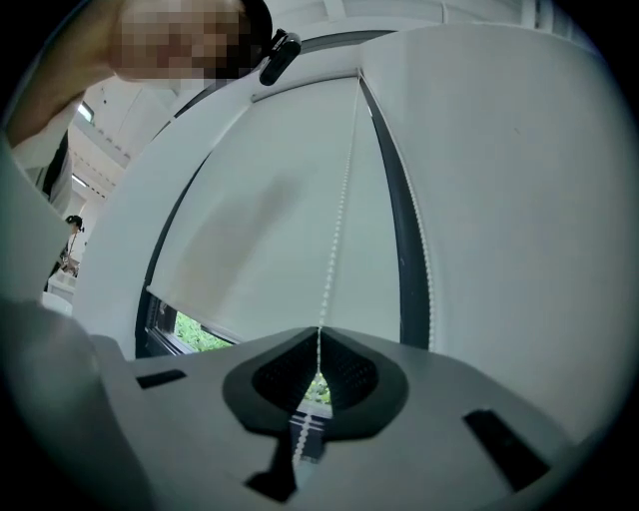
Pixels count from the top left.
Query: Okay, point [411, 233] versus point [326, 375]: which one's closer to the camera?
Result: point [326, 375]
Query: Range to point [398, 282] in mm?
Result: 180
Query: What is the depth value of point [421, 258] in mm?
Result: 180
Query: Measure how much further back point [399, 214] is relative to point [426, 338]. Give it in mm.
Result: 69
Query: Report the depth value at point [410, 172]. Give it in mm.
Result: 223
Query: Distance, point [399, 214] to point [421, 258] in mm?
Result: 77
